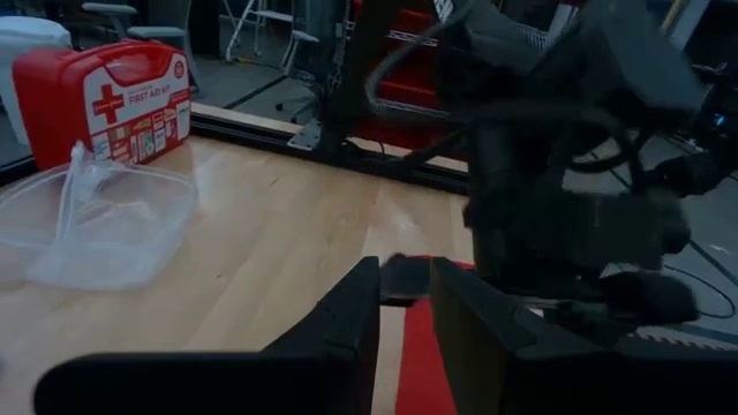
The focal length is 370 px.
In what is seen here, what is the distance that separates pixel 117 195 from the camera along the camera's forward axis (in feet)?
1.487

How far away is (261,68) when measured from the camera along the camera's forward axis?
14.269 feet

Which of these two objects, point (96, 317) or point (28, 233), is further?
point (28, 233)

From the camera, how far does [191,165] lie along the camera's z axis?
623mm

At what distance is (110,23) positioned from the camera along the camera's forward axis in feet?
7.453

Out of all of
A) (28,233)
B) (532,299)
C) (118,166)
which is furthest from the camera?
(118,166)

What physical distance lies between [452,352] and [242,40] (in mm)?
5040

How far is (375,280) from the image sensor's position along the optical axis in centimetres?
9.0

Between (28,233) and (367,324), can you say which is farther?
(28,233)

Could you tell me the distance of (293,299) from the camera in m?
0.407

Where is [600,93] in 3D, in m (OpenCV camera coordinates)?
(0.111, -0.057, 0.180)

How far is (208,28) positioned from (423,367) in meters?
4.685

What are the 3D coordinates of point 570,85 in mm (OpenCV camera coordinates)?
(103, -65, 192)

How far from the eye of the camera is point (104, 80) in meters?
0.469

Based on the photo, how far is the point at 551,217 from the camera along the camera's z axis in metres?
0.195

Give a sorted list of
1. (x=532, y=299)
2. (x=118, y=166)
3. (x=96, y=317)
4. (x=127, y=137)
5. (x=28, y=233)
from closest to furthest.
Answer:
1. (x=532, y=299)
2. (x=96, y=317)
3. (x=28, y=233)
4. (x=118, y=166)
5. (x=127, y=137)

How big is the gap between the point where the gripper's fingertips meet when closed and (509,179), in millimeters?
139

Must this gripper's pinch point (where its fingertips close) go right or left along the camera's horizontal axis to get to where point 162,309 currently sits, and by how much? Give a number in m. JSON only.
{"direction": "left", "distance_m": 0.215}

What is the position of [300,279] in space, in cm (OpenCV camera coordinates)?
(-8.3, 8.0, 43.7)

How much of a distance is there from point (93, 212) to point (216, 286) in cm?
17.1

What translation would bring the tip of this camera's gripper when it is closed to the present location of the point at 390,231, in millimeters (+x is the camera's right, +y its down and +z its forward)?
(18, 11, 453)

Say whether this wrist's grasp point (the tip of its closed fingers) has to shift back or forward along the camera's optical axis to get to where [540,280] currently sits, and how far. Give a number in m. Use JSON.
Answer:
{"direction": "forward", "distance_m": 0.102}

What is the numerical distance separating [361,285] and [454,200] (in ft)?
2.075

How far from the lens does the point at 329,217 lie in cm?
56.3

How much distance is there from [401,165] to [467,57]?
45.4 centimetres

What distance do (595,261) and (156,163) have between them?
0.637 m
